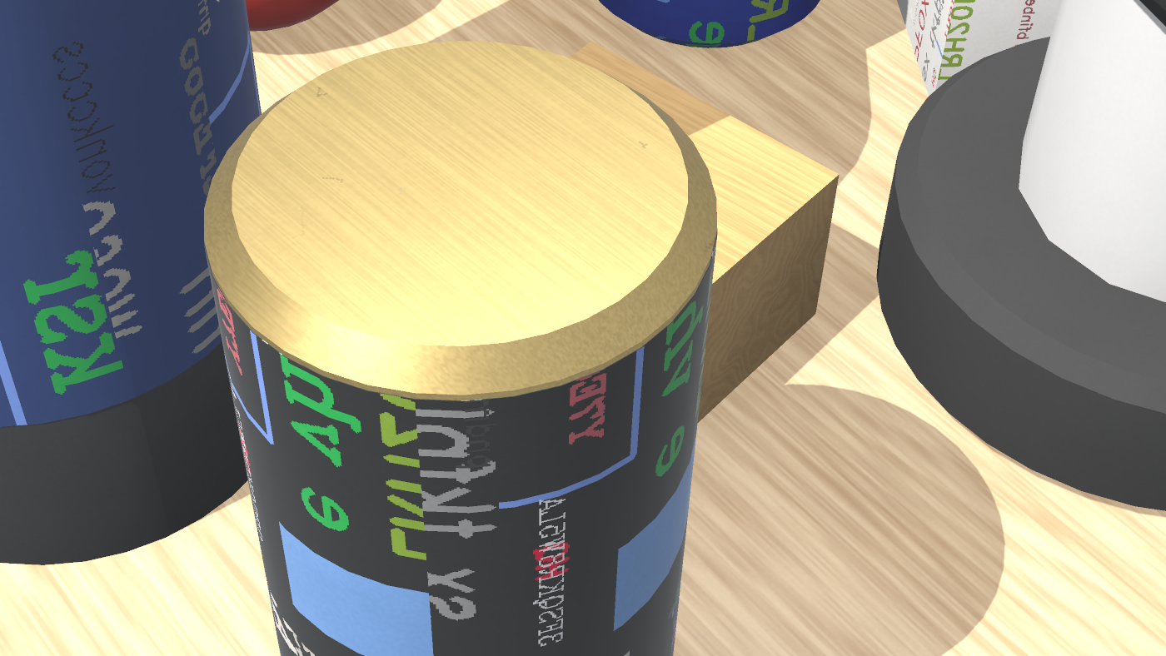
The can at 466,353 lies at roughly 20.5 cm from the camera.
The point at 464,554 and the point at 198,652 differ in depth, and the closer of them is the point at 464,554.
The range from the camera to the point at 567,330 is 20.7 cm.
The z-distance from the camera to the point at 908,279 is 35.6 cm.
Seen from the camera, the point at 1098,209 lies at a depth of 33.2 cm.
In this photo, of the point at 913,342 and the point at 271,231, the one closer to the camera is the point at 271,231.
